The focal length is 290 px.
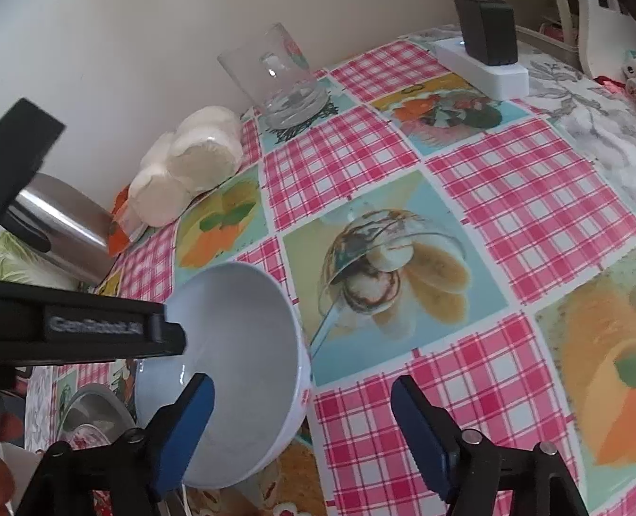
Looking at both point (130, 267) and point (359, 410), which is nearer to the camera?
point (359, 410)

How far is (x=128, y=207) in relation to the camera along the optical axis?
0.34 meters

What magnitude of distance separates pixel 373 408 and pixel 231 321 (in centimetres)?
9.2

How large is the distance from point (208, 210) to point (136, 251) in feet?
0.49

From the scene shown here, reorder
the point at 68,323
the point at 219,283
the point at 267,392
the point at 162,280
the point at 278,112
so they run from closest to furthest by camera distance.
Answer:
1. the point at 68,323
2. the point at 267,392
3. the point at 219,283
4. the point at 162,280
5. the point at 278,112

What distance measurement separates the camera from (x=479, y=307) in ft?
0.44

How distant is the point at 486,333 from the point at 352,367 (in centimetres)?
7.4

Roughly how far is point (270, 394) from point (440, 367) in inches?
3.36

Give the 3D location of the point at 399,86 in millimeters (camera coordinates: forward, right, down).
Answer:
(268, 89, -190)

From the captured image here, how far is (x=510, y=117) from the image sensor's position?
18.3 cm

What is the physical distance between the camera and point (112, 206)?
48.6 cm

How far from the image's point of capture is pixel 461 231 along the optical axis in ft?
0.52

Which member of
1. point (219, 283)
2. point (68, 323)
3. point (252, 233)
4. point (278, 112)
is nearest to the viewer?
point (68, 323)

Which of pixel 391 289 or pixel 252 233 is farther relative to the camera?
pixel 252 233

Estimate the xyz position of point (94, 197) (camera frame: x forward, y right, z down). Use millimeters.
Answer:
(458, -451, -143)

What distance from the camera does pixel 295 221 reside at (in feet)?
0.73

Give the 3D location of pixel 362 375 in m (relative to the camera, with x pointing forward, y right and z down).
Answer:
(0.143, 0.024, 0.061)

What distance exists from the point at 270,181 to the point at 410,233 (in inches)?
5.75

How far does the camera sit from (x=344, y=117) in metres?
0.27

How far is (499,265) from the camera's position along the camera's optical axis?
13.9 cm

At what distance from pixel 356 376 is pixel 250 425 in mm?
61

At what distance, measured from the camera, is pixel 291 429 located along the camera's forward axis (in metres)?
0.10
